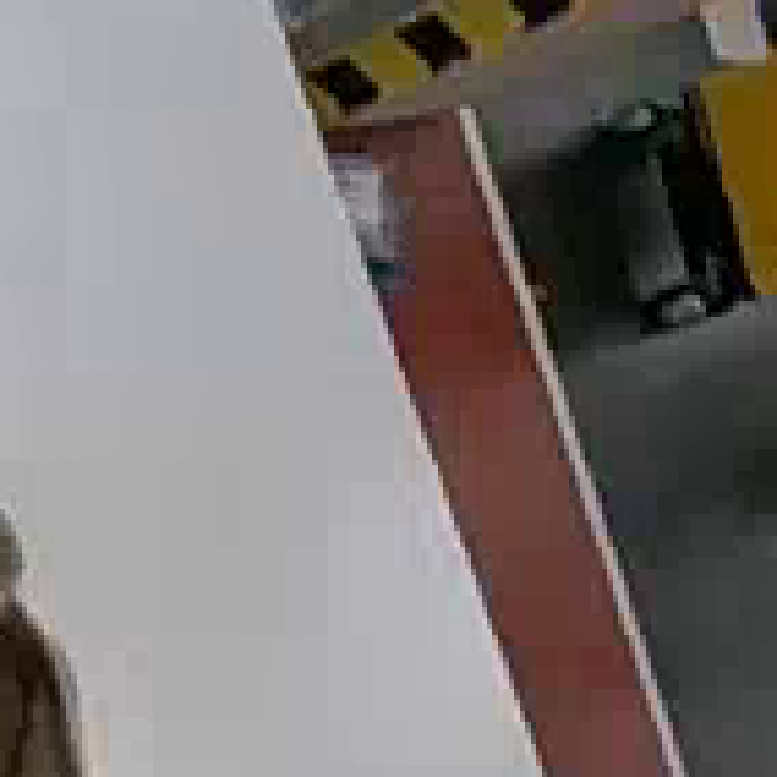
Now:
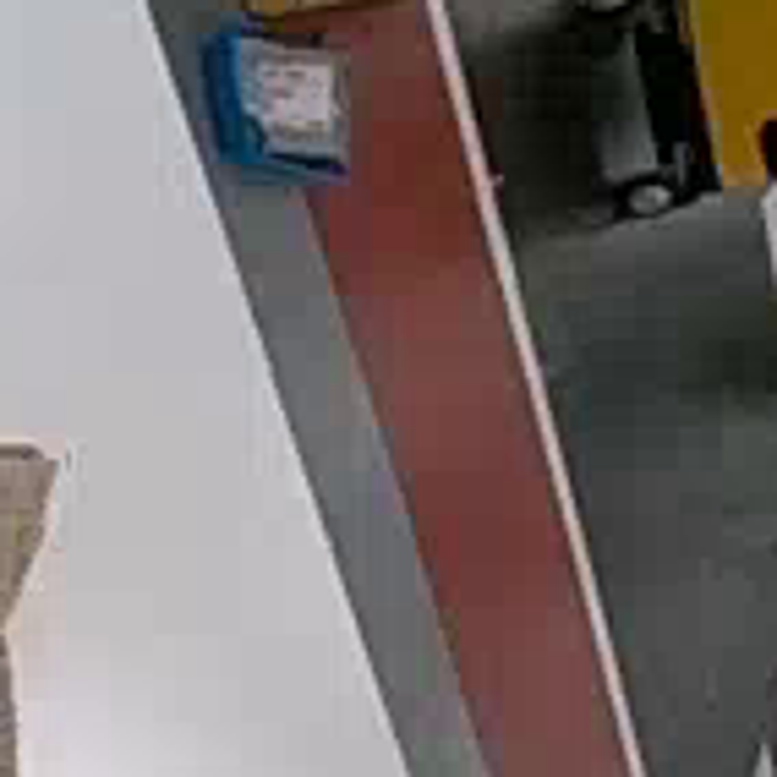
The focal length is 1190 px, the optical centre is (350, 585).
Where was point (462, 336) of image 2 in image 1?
[513, 441]
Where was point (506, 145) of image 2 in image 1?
[542, 259]
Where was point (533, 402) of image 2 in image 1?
[589, 513]
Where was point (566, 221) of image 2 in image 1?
[602, 334]
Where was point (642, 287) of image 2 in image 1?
[683, 397]
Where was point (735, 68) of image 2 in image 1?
[760, 181]
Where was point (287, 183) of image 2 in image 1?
hidden
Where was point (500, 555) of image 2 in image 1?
[563, 661]
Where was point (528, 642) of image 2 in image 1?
[596, 751]
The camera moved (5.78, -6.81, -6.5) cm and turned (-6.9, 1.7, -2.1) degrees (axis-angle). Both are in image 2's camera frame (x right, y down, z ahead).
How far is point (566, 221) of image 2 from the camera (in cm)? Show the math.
In image 1: (602, 334)
Lens distortion: small
Without the rotation = (602, 334) rotated by (6.9, -1.7, 2.1) degrees = (585, 191)
Parallax in y = 191 - 221 = -30 px
Pixels from centre = 191 - 585 = -394 px
Depth = (focal length * move down - pixels from centre * move ahead) / parallax = (1190 * (-6.81) - (-394) * (-6.5)) / (-30) = (-8103.9 - 2561) / (-30) = -10664.9 / (-30) = 355.5 cm
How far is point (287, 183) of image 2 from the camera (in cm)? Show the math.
In image 1: hidden, so can't triangulate
Estimated depth: about 222.8 cm
